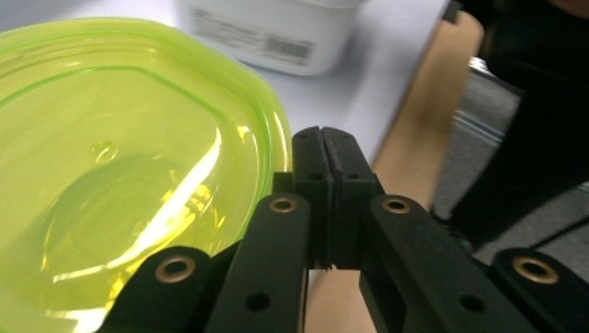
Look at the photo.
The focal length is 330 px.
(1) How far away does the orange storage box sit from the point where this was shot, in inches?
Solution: No orange storage box visible
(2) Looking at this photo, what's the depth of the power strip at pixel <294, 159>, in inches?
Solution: Not found
(3) Can you see the label?
Solution: Yes
(4) Along the optical axis, what's the offset from the point at <6, 329> to the point at <498, 123>, in inches?
Solution: ~40.7 inches
(5) Looking at this photo, what's the depth of the point at <135, 224>, in inches?
Solution: ~5.4 inches
(6) Point to the white box.
Solution: <280, 20>
(7) Quick sanity check: the green lid at pixel <106, 164> more than 3 inches out from the camera?
Solution: Yes
